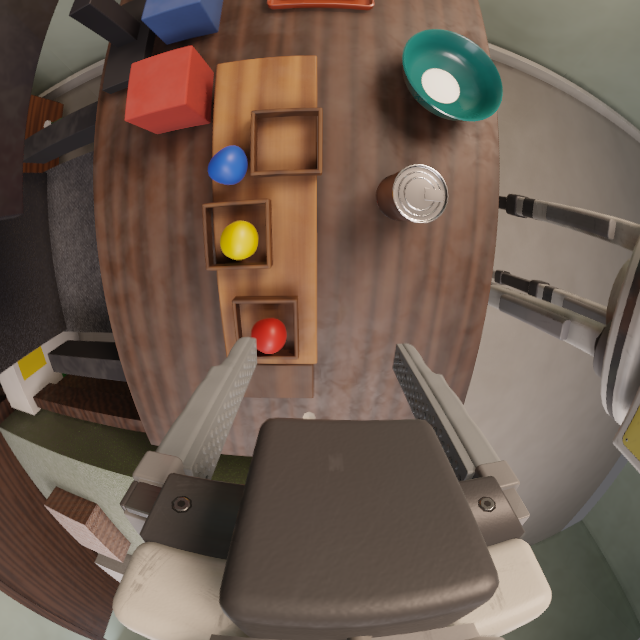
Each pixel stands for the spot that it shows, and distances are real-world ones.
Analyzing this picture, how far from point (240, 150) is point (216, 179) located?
4.2cm

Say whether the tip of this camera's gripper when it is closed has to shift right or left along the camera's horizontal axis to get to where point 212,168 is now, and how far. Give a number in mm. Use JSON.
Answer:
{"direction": "left", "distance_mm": 121}

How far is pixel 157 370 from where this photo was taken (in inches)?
18.16

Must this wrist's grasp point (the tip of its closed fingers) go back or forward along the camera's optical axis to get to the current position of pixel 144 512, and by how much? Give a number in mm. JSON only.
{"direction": "back", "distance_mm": 117}

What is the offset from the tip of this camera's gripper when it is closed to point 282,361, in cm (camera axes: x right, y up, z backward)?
(-5.6, -3.8, -23.2)

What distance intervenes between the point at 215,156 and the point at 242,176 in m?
0.040

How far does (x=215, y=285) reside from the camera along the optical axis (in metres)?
0.410

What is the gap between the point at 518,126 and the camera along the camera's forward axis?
0.900 metres

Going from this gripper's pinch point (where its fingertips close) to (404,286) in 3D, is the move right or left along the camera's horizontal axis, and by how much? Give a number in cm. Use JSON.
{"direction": "right", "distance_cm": 12.2}

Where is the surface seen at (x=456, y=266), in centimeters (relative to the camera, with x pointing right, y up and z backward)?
(20.9, 8.2, -40.4)

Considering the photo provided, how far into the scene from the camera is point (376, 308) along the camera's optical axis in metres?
0.426

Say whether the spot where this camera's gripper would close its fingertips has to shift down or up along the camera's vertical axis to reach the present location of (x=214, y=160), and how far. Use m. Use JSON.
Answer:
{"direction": "up", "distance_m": 0.194}

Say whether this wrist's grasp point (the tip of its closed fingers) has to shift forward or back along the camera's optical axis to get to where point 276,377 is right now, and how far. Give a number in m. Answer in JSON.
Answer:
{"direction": "forward", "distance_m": 0.241}

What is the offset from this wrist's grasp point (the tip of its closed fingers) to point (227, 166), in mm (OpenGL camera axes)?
(-103, 184, -102)

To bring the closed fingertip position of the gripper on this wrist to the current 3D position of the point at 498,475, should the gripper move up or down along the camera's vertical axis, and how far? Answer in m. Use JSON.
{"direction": "down", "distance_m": 0.026}

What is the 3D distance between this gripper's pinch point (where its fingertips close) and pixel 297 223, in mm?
217

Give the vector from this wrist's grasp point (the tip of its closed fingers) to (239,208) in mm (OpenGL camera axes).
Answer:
(-102, 156, -158)

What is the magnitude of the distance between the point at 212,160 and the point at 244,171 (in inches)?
1.54

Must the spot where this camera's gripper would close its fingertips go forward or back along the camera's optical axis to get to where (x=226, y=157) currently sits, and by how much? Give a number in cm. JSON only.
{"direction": "forward", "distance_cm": 9.7}

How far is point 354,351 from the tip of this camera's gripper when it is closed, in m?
0.290
